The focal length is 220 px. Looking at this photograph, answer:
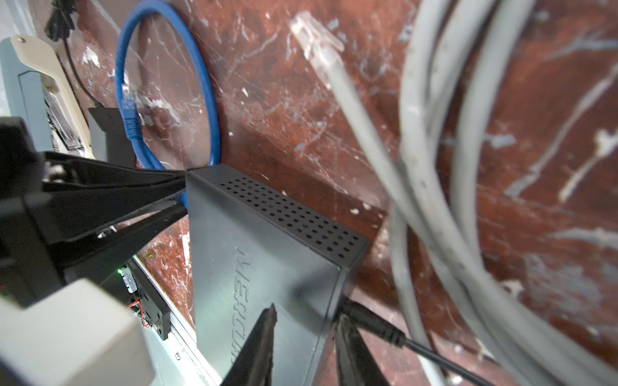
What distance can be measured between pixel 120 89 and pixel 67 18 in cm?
11.9

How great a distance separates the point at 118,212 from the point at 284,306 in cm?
9.6

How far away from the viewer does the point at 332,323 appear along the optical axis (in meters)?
0.09

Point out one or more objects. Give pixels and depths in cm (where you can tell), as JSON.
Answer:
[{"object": "switch", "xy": [267, 240], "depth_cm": 9.6}, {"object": "clear plug", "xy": [312, 36]}, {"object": "black power lead", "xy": [377, 329], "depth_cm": 8.6}]

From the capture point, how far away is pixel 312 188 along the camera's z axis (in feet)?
0.35

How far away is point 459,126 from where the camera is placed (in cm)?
6.3

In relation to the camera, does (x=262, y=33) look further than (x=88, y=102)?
No

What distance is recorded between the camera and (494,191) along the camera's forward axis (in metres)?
0.07

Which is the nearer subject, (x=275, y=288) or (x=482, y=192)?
(x=482, y=192)

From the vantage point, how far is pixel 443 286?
0.08m

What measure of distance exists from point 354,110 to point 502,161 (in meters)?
0.05

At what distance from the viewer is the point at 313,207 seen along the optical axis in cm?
11.0

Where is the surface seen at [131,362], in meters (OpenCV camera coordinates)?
(-0.048, 0.045, 0.062)

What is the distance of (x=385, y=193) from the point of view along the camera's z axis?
3.43 inches

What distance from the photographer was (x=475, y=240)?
2.71 inches

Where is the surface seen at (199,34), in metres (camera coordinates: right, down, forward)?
(-0.058, -0.085, 0.124)

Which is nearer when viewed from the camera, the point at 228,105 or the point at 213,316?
the point at 228,105

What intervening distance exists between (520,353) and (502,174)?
0.05m
